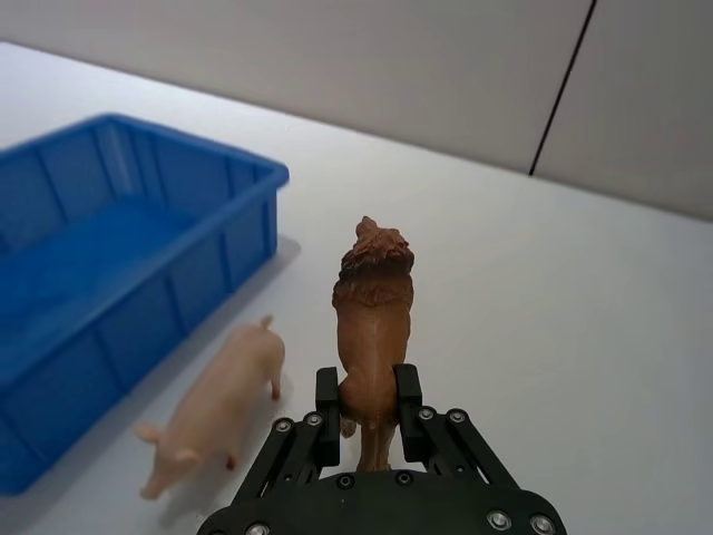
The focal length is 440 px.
Measured from the camera, the spot at (455, 400) is 0.261 m away.
Comparing how far the spot at (487, 269) and the spot at (364, 383) are from the camera, the nearer is the spot at (364, 383).
The real-world distance between the spot at (594, 359) and the spot at (419, 54) is approximately 0.363 m.
The segment joining the spot at (435, 113) and the spot at (487, 269) has a length of 0.238 m.
